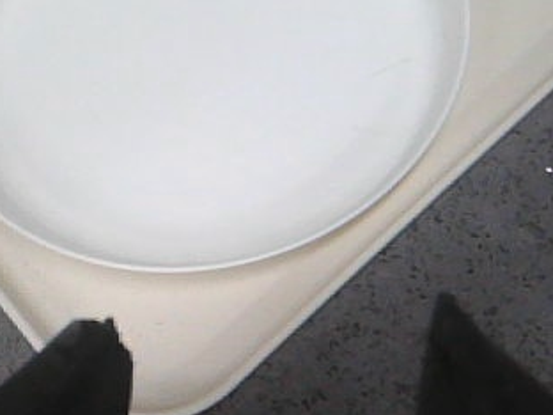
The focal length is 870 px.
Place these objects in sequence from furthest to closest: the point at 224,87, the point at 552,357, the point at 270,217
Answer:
the point at 224,87 → the point at 270,217 → the point at 552,357

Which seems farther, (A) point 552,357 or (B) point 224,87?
(B) point 224,87

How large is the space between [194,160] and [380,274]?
0.237 feet

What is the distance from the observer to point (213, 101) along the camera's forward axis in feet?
0.978

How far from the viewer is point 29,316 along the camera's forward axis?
0.267 metres

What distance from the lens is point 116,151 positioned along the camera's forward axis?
0.293 meters

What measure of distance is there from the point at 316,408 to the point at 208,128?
10.0 cm

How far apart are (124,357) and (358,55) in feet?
0.657

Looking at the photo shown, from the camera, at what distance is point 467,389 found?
0.101 meters

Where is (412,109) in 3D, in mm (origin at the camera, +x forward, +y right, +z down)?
(286, 45, -32)

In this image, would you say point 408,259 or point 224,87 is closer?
point 408,259

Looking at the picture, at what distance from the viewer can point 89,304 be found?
273 millimetres

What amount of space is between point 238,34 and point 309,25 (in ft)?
0.084

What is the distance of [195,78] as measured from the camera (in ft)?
0.993

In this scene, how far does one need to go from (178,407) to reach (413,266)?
3.28 inches

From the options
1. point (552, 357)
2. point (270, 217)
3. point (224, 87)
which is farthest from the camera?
point (224, 87)

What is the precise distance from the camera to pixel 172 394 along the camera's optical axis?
0.844 feet

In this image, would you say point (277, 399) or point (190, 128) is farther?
point (190, 128)

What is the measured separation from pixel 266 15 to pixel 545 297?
137 mm

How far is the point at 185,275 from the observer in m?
0.274

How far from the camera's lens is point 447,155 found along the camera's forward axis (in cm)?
28.2

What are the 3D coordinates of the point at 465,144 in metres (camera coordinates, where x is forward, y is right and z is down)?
(0.283, 0.062, -0.021)

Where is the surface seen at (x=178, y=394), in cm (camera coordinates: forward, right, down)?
(25.7, -2.9, 5.5)
